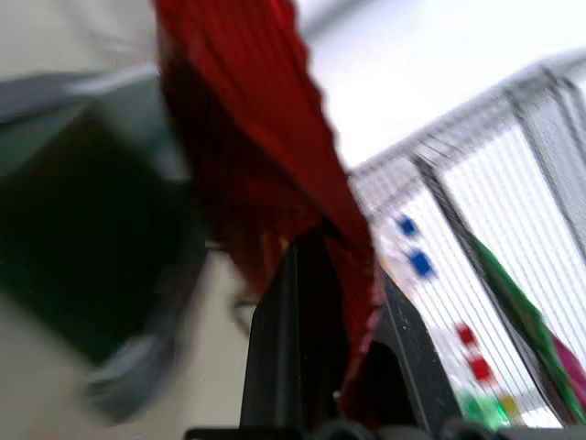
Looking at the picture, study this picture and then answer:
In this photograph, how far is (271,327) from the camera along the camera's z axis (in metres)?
0.064

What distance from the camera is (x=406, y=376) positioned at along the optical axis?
59mm

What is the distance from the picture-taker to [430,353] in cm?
6.6

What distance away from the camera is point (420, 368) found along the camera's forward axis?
0.200 feet

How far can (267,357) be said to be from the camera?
6.1cm
